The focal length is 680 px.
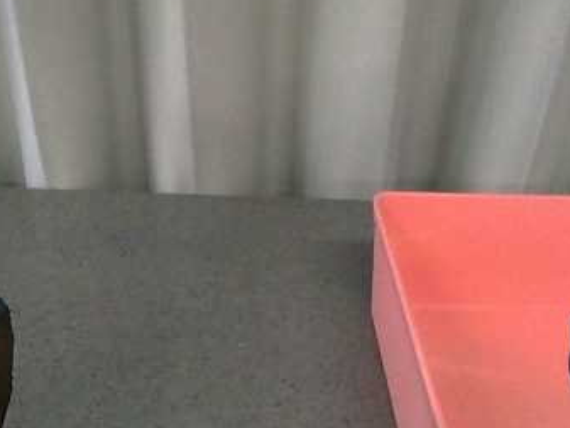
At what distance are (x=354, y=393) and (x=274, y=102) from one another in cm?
31.6

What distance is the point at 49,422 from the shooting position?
0.449 metres

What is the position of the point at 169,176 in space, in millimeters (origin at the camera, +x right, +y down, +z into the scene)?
(-121, -39, 699)

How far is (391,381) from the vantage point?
47.2 centimetres

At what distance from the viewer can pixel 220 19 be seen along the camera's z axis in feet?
1.978

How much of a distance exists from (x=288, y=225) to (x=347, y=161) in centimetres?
9.6

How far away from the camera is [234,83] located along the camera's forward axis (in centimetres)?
64.7

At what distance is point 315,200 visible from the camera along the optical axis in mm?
699

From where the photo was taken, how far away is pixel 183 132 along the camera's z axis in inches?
25.96

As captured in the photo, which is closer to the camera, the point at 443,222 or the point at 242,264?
the point at 443,222

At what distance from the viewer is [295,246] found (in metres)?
0.631

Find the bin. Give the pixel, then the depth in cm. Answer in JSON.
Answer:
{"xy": [496, 315], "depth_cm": 56.2}

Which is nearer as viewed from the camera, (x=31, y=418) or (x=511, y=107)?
(x=31, y=418)

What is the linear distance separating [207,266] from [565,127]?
0.385 meters

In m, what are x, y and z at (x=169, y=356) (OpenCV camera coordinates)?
(-0.087, 0.106, 0.507)

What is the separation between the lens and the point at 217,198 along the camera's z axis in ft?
2.283

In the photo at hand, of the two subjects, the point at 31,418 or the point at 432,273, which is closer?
the point at 31,418

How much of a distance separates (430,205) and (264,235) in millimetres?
176
